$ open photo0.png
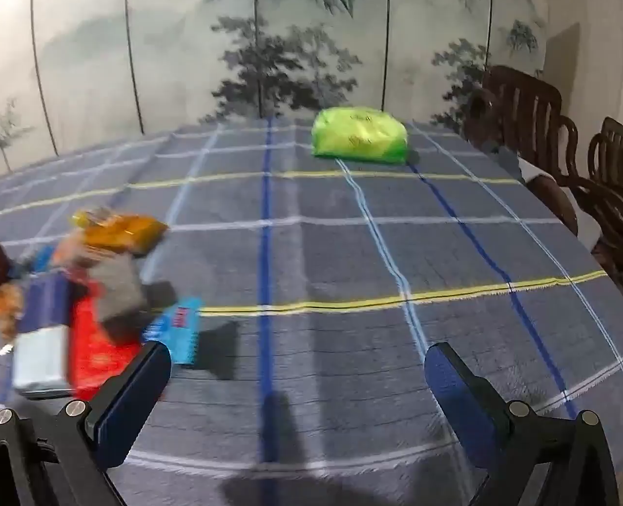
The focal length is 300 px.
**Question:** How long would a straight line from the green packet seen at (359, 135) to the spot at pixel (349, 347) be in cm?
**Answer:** Roughly 31 cm in a straight line.

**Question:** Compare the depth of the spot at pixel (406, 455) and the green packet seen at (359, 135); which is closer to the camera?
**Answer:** I'd say the spot at pixel (406, 455).

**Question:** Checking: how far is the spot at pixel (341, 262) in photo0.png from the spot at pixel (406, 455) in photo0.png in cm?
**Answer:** Looks like 16 cm.

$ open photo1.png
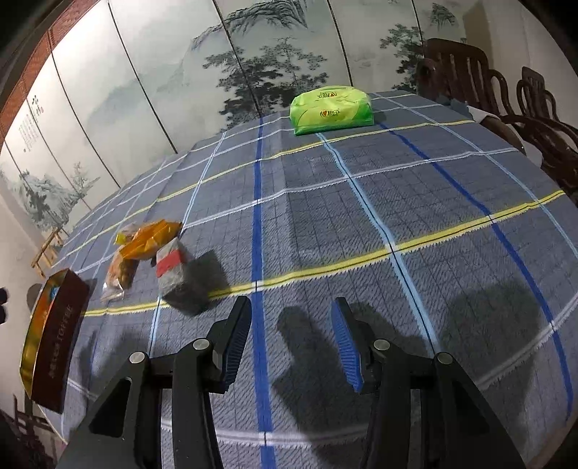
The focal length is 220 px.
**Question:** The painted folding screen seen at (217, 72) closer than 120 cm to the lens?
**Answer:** Yep.

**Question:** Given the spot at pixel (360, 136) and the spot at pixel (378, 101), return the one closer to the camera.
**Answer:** Pretty sure it's the spot at pixel (360, 136).

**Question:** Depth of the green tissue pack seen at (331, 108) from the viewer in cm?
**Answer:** Maybe 30 cm.

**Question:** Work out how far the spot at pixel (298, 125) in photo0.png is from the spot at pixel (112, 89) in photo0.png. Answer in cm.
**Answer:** Close to 92 cm.

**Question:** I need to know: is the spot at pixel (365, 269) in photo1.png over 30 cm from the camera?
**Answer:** Nope.

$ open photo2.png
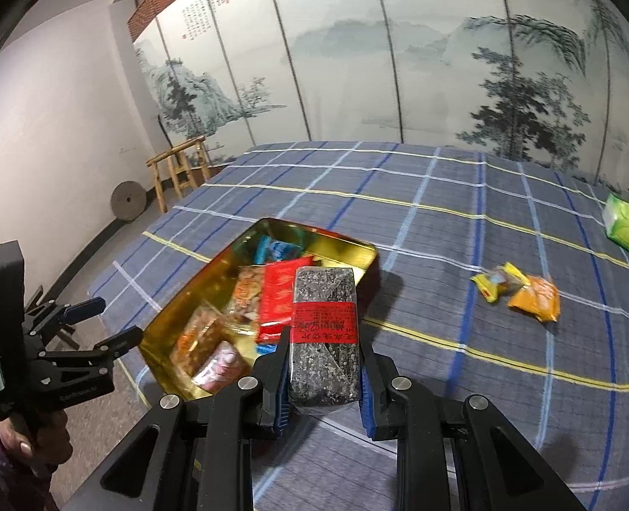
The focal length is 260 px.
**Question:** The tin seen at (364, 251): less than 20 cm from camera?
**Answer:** Nope.

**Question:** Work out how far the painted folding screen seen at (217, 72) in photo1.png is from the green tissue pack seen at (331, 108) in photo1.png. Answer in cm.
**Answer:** ~83 cm

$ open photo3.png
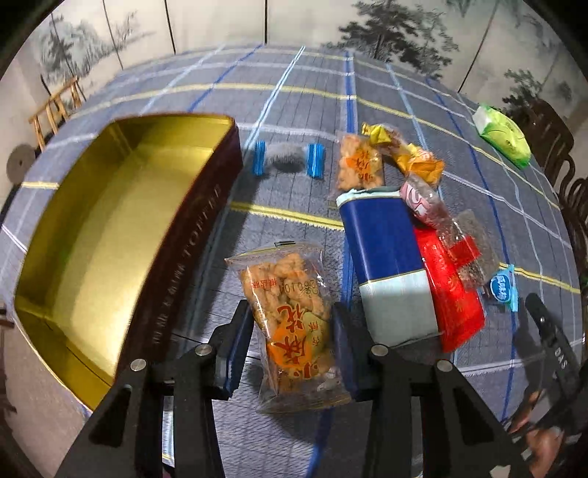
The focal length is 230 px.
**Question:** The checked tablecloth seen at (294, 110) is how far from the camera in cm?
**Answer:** Depth: 24 cm.

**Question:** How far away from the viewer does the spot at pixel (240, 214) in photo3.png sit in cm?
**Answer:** Estimated at 18 cm.

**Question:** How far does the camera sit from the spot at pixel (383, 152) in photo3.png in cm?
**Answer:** I'd say 20 cm.

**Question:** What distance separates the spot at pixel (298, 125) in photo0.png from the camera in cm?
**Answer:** Its depth is about 56 cm.

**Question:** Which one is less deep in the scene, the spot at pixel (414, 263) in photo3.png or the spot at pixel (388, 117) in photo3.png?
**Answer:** It looks like the spot at pixel (414, 263) in photo3.png is nearer.

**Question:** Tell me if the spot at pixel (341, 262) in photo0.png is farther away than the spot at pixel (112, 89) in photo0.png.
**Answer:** Nope.

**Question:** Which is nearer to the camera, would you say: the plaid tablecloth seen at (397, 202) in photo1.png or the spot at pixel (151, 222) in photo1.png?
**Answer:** The plaid tablecloth seen at (397, 202) in photo1.png.

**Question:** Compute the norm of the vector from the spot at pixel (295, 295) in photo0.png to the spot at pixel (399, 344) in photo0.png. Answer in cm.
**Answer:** It's about 8 cm.

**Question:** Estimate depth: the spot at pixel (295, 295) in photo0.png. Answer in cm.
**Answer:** I'd estimate 22 cm.

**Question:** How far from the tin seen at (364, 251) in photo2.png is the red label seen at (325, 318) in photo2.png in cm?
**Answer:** 18 cm or so.

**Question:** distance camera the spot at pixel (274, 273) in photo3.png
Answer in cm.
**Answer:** 11 cm.

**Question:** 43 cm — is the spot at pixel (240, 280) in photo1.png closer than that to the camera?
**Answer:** Yep.

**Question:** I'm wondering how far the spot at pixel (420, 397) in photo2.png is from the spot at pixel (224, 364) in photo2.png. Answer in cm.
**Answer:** My estimate is 20 cm.

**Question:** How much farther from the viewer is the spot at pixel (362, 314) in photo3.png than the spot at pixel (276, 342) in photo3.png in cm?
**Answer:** By about 5 cm.

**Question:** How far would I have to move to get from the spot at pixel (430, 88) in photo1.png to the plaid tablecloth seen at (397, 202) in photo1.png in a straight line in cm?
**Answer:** I get 117 cm.

